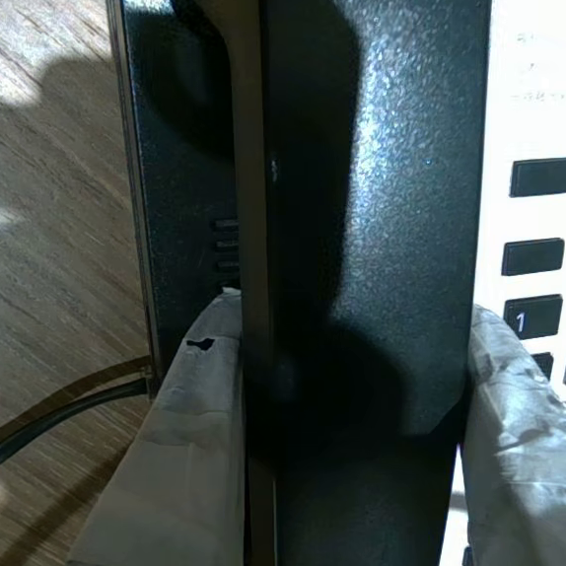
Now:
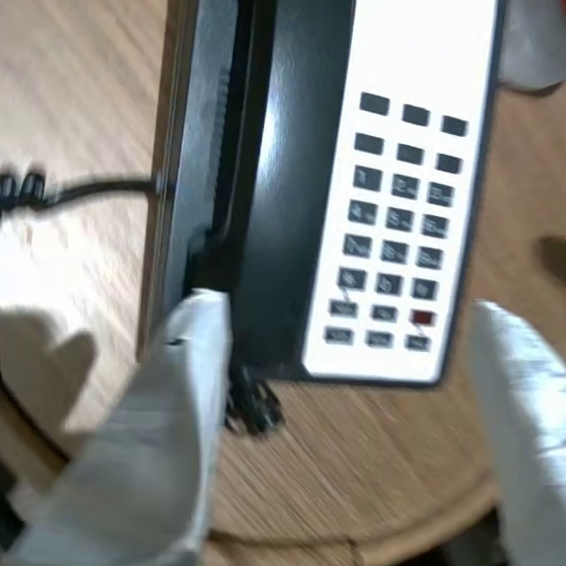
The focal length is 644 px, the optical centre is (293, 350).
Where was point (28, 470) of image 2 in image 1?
out of view
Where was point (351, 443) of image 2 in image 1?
hidden
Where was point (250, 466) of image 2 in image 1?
out of view
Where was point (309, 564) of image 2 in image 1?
out of view
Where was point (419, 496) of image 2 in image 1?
out of view
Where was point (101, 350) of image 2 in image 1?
out of view
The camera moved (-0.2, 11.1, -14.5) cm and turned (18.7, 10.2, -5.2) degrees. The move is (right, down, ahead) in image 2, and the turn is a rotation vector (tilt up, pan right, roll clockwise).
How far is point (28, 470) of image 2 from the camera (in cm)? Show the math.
Match in image 1: out of view, so can't triangulate
Depth ≈ 28.0 cm
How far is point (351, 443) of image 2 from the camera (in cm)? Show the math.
Match in image 1: hidden, so can't triangulate
Depth ≈ 36.4 cm
